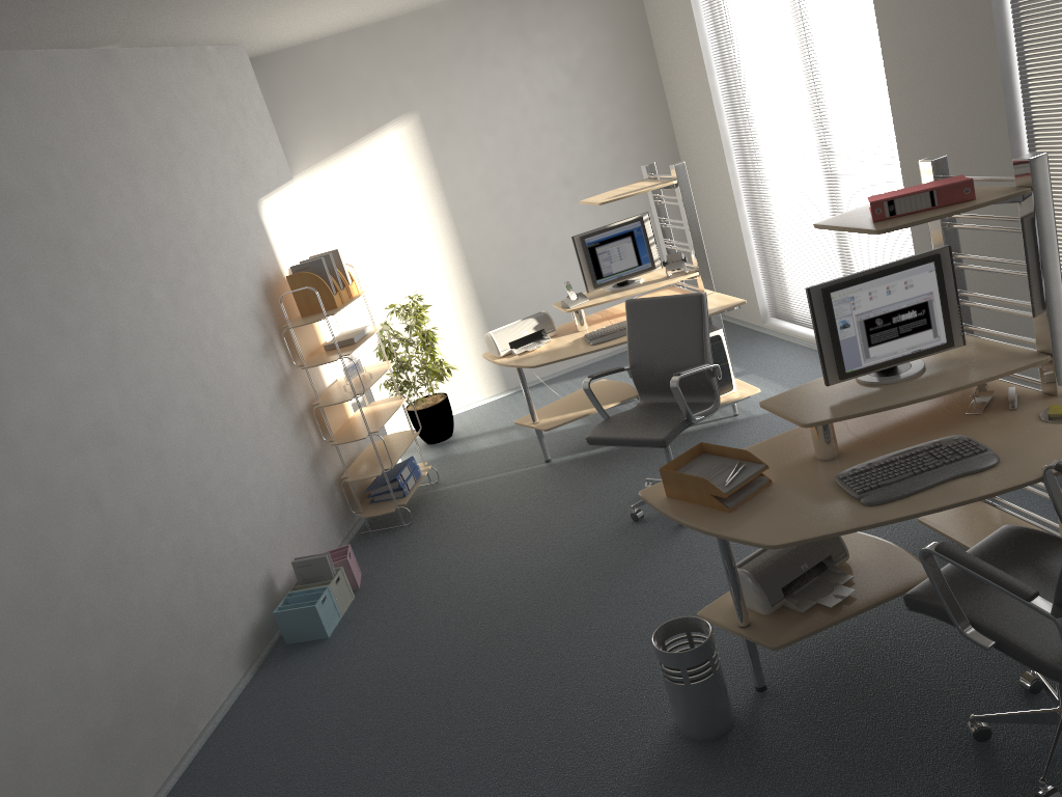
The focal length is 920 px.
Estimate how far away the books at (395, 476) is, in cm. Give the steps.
Edges: (371, 500), (420, 468)
Actual size ≈ 37.7 cm
Size in pixels = √((420 − 371)² + (500 − 468)²) = 59 px
Depth = focal length × actual size ÷ size in pixels = 920 × 37.7 ÷ 59 = 587.9 cm
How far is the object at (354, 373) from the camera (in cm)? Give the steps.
Edges: (357, 357), (358, 392)
Actual size ≈ 21.7 cm
Size in pixels = √((358 − 357)² + (392 − 357)²) = 35 px
Depth = focal length × actual size ÷ size in pixels = 920 × 21.7 ÷ 35 = 570.4 cm
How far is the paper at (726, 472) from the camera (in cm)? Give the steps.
Edges: (678, 471), (764, 465)
Actual size ≈ 30.8 cm
Size in pixels = √((764 − 678)² + (471 − 465)²) = 86 px
Depth = focal length × actual size ÷ size in pixels = 920 × 30.8 ÷ 86 = 329.5 cm
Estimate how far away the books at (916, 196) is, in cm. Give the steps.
Edges: (870, 210), (973, 186)
Actual size ≈ 36.6 cm
Size in pixels = √((973 − 870)² + (210 − 186)²) = 106 px
Depth = focal length × actual size ÷ size in pixels = 920 × 36.6 ÷ 106 = 317.7 cm
